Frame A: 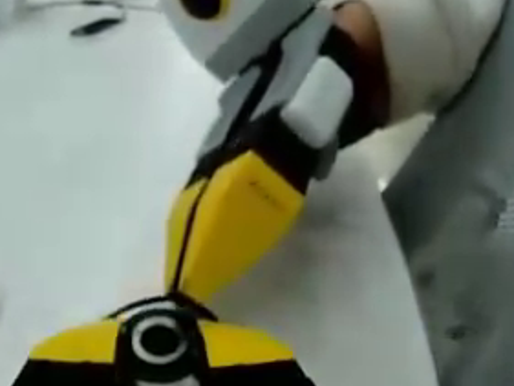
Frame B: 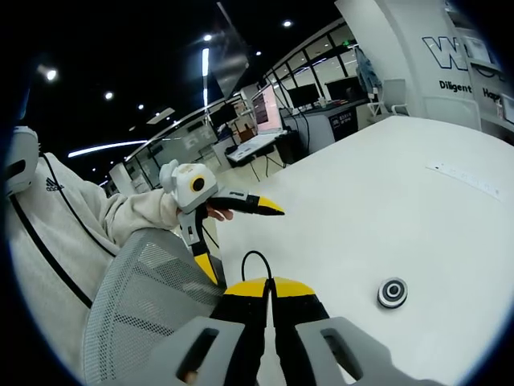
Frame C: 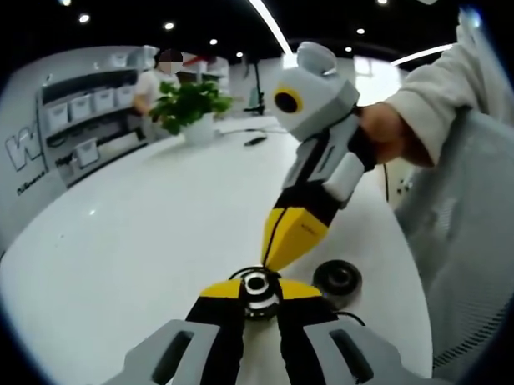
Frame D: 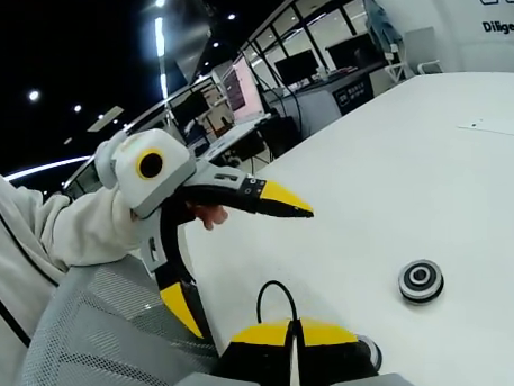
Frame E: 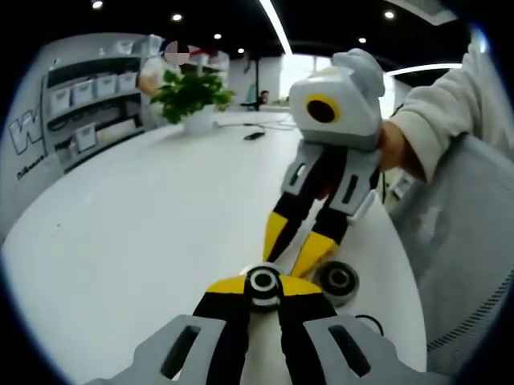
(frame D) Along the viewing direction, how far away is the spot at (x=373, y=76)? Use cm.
200.6
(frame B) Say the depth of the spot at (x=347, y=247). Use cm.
25.8
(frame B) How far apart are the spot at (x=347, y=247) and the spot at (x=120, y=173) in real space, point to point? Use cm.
609.4
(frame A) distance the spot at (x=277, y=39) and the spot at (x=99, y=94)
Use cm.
21.0
